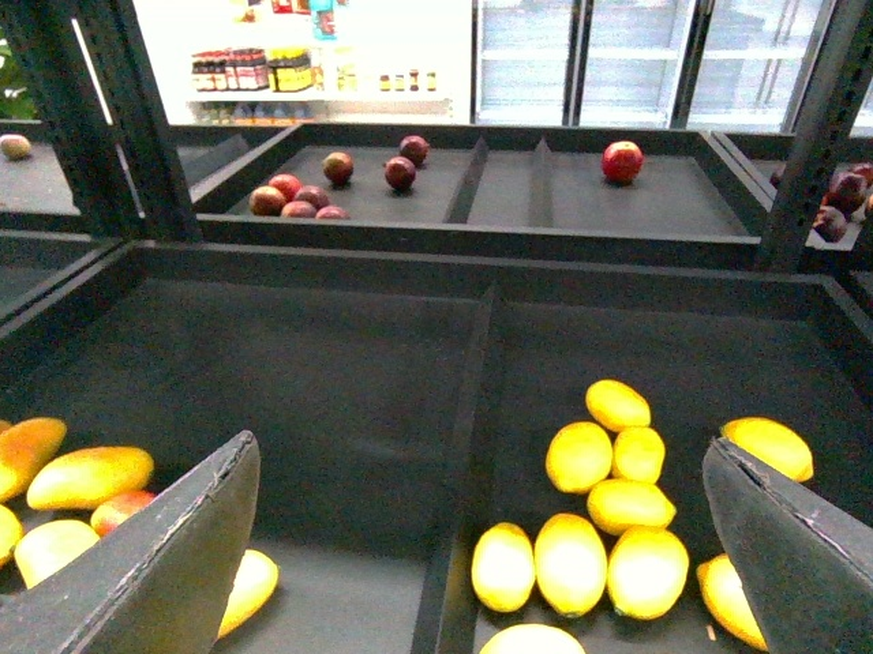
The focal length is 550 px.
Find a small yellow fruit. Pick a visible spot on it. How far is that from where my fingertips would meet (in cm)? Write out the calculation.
Where the fingertips would meet: pixel (479, 455), depth ≈ 10.0 cm
Small yellow fruit: pixel (501, 571), depth ≈ 47.9 cm
Forward = object depth − fingertip depth = 47.9 − 10.0 = 37.9 cm
Right of the fingertips ≈ 4.9 cm
Down from the fingertips ≈ 18.8 cm
Straight-line distance = √(forward² + right² + down²) = √(37.9² + 4.9² + 18.8²) = 42.6 cm
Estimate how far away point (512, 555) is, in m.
0.49
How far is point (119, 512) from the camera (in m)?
0.52
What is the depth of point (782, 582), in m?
0.08
